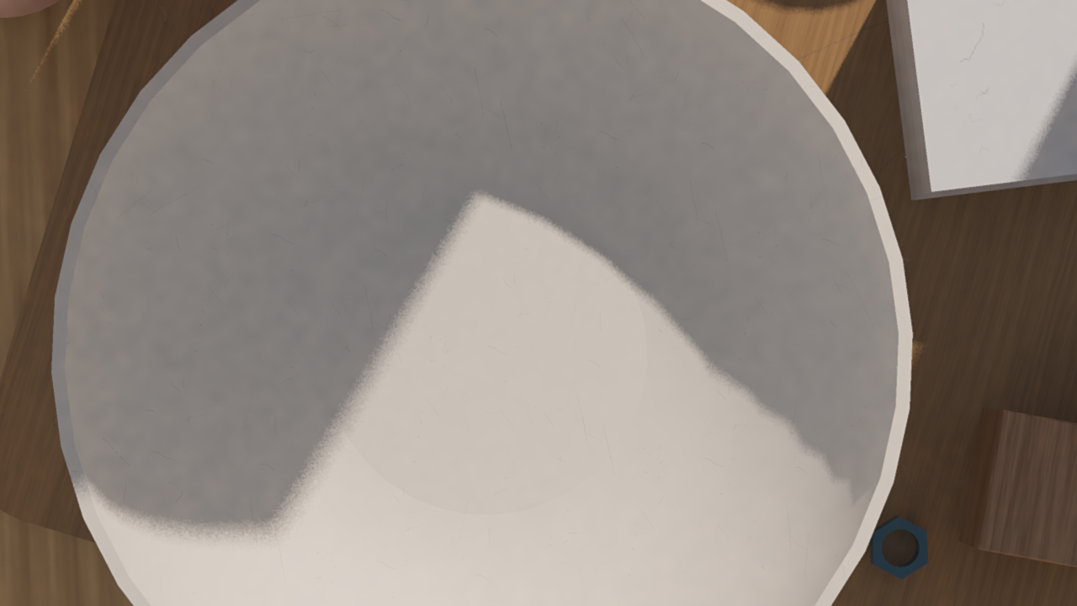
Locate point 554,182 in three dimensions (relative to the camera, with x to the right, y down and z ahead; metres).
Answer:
(0.004, -0.029, 0.707)

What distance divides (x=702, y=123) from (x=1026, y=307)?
0.300 feet

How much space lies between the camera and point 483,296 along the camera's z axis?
2.321ft

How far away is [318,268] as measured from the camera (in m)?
0.707

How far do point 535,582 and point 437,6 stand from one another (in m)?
0.137

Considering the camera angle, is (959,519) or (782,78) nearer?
(782,78)

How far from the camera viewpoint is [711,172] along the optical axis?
0.697 metres

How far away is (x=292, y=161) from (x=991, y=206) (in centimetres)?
16.6

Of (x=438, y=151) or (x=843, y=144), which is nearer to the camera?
(x=843, y=144)

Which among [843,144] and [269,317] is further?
[269,317]

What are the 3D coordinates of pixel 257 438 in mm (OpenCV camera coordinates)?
(-66, 32, 702)

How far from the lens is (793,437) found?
69.0 cm

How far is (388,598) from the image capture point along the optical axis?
0.699 meters

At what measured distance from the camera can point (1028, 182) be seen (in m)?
0.690

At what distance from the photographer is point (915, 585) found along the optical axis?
0.710 metres

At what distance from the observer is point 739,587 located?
0.684 meters

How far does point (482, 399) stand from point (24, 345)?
11.0cm
